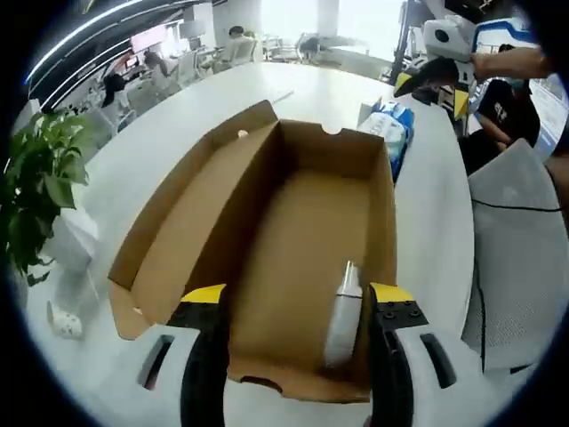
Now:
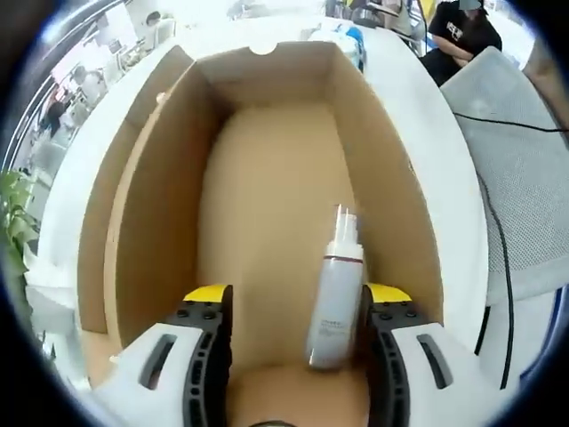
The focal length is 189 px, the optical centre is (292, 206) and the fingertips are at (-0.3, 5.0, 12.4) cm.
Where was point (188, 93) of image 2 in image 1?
[268, 146]
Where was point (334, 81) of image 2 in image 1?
[376, 169]
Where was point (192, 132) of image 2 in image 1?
[265, 177]
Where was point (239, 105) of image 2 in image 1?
[301, 164]
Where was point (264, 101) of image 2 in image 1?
[321, 168]
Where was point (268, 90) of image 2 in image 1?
[326, 160]
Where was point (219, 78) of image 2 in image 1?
[292, 139]
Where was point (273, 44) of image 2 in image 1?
[338, 128]
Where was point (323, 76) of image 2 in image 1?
[369, 162]
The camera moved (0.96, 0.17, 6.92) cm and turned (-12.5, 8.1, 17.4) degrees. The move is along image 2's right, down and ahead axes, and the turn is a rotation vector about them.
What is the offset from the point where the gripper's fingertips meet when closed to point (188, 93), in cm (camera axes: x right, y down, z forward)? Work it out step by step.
In image 1: (268, 146)
Lens distortion: too large to triangulate
Depth ≈ 13.7 cm
Right of the camera ≈ -10.0 cm
Down from the camera ≈ -10.8 cm
From the fingertips = (right, down, depth) - fingertips = (-10.0, -10.8, 13.7) - (-0.3, 5.0, 12.4) = (-9.7, -15.8, 1.3) cm
Is that point where the fingertips would close? no
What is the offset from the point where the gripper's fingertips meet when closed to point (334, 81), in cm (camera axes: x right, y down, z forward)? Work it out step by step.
In image 1: (376, 169)
Lens distortion: too large to triangulate
Depth ≈ 16.7 cm
Right of the camera ≈ 4.5 cm
Down from the camera ≈ -13.4 cm
From the fingertips = (right, down, depth) - fingertips = (4.5, -13.4, 16.7) - (-0.3, 5.0, 12.4) = (4.8, -18.4, 4.3) cm
Is that point where the fingertips would close? no
